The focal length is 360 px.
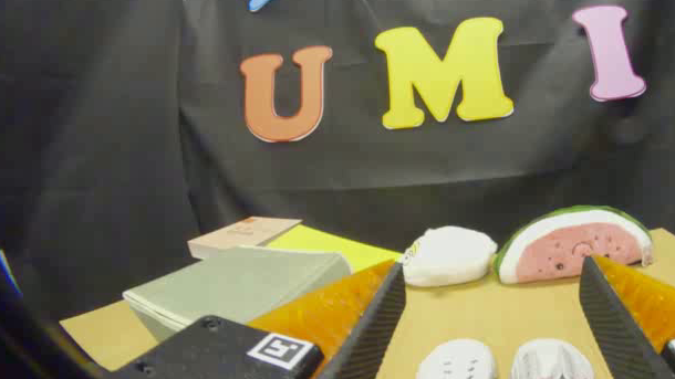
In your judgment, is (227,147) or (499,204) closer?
(499,204)

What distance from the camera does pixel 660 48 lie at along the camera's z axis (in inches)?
22.34

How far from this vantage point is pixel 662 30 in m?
0.548

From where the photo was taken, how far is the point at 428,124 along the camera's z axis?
0.876m

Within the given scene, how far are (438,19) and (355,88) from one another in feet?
1.024

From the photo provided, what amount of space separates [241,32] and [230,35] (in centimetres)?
5.2

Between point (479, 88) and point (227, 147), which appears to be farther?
point (227, 147)

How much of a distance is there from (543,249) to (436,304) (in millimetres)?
213

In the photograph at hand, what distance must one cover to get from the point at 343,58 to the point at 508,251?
2.361 feet

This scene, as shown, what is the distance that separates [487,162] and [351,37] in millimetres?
549

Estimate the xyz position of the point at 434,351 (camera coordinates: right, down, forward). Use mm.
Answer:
(90, 233, 389)

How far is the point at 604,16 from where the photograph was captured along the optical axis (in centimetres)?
61.5

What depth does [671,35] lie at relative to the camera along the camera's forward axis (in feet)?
1.757

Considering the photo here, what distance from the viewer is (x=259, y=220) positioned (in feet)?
2.758

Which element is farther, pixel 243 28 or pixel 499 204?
pixel 243 28

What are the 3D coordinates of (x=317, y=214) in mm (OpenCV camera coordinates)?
(-64, 85, 1050)

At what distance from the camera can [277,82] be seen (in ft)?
3.423

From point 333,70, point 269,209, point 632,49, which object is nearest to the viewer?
point 632,49

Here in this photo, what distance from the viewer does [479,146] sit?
832mm

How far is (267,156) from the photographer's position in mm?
1085

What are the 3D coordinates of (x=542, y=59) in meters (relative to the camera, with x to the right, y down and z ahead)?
(0.499, -0.373, 0.722)

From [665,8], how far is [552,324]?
0.975 metres

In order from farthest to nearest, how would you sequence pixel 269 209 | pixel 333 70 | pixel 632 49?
pixel 269 209
pixel 333 70
pixel 632 49
